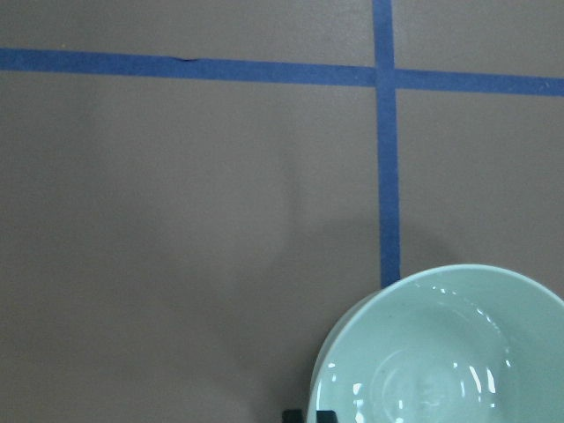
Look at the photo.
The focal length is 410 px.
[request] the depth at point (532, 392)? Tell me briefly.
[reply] Maybe 0.187 meters.
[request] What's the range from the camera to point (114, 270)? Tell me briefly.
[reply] That's 0.177 meters.
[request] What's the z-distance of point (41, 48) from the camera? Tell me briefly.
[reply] It's roughly 0.180 meters from the lens.
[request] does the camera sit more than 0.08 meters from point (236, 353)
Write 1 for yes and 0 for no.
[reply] 1
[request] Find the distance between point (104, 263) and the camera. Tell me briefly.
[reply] 0.177 meters, roughly.
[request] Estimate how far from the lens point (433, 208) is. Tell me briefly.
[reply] It's 0.197 meters away.
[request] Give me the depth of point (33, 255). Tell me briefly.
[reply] Its depth is about 0.173 meters.
